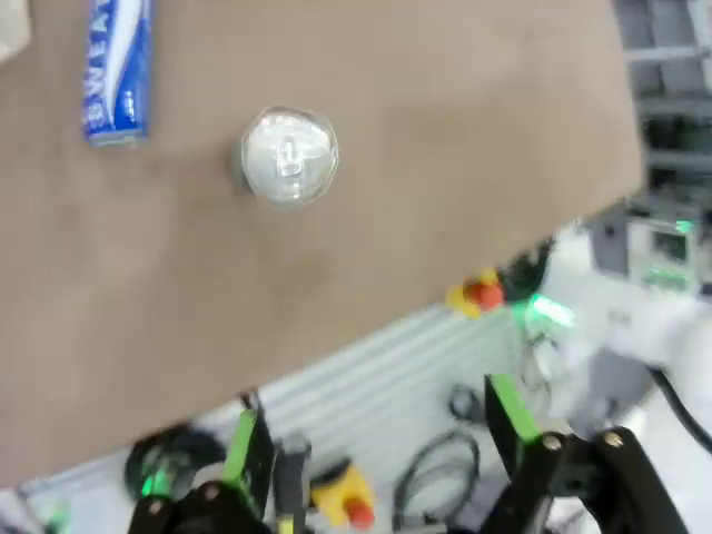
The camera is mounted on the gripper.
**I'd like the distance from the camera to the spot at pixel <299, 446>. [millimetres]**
approx. 508 millimetres

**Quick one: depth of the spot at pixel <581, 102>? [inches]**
approx. 19.2 inches

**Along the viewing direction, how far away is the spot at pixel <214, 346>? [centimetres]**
approx. 34.1 centimetres

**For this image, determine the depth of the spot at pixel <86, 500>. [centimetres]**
approx. 39.0 centimetres

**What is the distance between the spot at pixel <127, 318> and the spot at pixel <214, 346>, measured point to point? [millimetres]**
approx. 82 millimetres

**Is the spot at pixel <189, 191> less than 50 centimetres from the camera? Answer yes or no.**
yes

